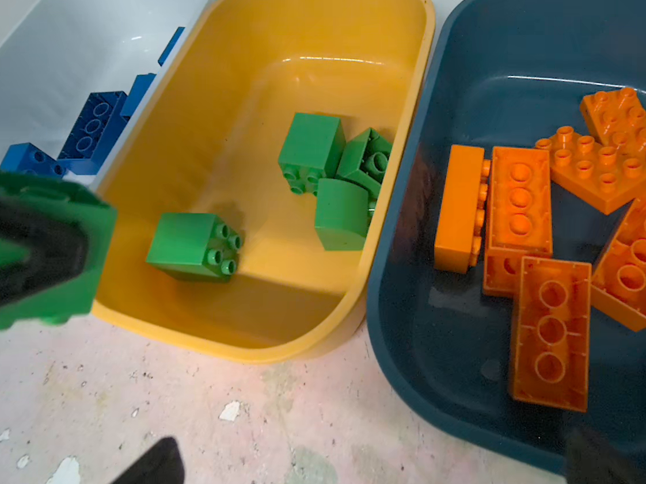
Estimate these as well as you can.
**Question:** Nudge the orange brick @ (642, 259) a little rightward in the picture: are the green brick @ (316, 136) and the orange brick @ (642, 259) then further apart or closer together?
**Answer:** further apart

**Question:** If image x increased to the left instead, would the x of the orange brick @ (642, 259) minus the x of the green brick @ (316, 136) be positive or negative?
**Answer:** negative

